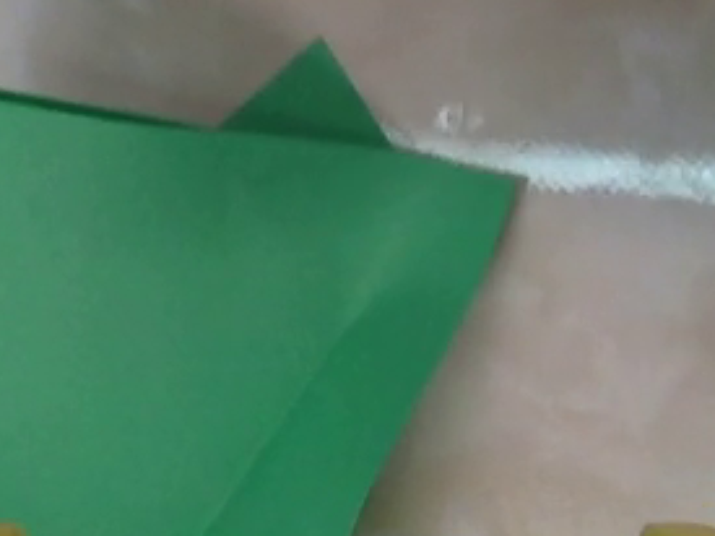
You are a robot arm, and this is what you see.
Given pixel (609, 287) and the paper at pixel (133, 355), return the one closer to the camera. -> pixel (609, 287)
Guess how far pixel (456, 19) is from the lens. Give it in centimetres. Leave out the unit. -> 13.2
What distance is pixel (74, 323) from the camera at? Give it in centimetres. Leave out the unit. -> 16.5
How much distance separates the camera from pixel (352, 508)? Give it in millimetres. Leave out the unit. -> 149
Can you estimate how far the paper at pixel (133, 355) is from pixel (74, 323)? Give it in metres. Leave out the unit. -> 0.013
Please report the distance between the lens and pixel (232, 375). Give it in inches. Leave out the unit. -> 6.0
